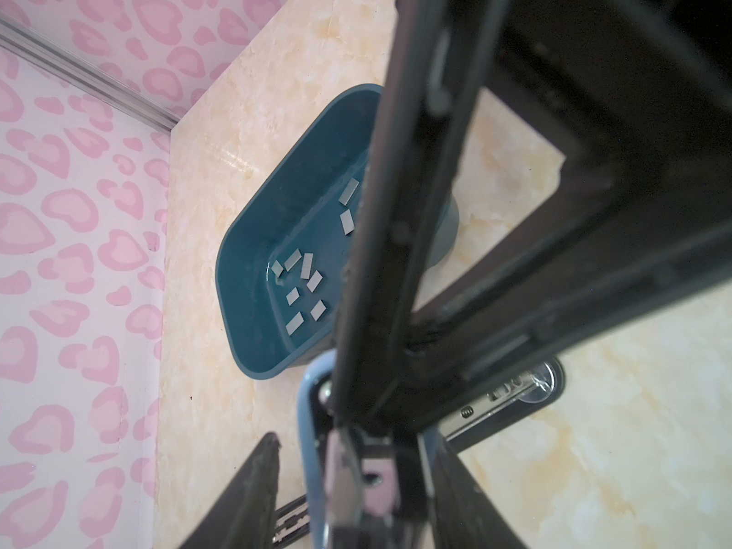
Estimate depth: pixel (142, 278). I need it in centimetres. 53.5 cm.
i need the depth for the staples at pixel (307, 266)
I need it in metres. 0.332 m.
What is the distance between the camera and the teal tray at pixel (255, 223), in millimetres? 331 mm.
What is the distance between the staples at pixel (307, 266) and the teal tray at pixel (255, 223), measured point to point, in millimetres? 72 mm.
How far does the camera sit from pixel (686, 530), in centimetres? 16.7 cm.
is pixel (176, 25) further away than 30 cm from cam Yes.
